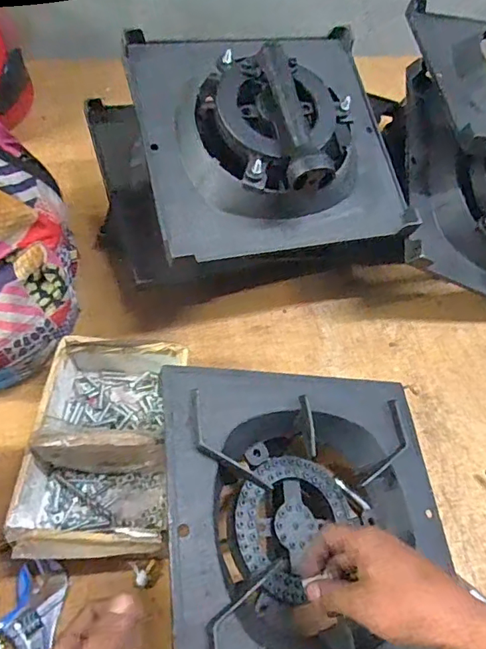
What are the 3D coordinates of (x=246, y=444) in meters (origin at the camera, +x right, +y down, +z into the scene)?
(0.004, 0.125, 0.520)

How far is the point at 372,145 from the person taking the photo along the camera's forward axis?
621mm

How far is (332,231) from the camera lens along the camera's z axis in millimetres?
586

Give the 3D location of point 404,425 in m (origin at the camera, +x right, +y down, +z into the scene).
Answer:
(0.183, 0.115, 0.564)

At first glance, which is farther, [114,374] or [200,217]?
[114,374]

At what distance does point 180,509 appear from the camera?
1.391ft

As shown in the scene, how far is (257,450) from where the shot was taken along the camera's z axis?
51.9cm

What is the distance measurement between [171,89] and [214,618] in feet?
1.766

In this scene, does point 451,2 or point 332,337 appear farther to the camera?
point 451,2

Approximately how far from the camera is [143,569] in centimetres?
50.8

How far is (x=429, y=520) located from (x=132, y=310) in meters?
0.453

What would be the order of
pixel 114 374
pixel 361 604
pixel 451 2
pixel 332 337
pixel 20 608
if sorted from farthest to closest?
pixel 451 2 → pixel 332 337 → pixel 114 374 → pixel 20 608 → pixel 361 604

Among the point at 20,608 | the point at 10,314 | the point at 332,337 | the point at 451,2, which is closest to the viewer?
the point at 20,608

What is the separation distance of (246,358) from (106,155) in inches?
13.44

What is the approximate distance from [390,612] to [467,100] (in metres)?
0.581

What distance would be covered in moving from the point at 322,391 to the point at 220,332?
186 mm

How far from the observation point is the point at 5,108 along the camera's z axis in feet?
2.759

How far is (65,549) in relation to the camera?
0.456m

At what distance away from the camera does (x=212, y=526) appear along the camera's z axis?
427 mm

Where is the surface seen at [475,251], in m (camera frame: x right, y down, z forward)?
(0.305, -0.096, 0.652)

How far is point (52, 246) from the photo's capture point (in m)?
0.554

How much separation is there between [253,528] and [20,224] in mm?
392
